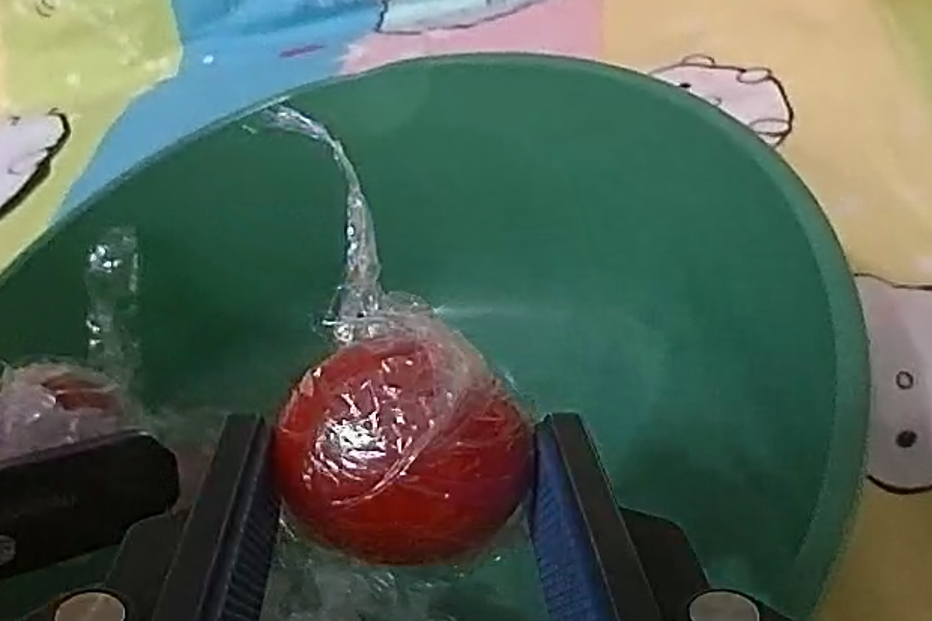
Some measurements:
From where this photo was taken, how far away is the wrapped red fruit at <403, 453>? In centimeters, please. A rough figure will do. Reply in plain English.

The camera sees the wrapped red fruit at <403, 453> at a depth of 11 centimeters.

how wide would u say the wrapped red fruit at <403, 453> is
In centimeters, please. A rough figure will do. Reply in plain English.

The span of the wrapped red fruit at <403, 453> from edge to edge is 3 centimeters.

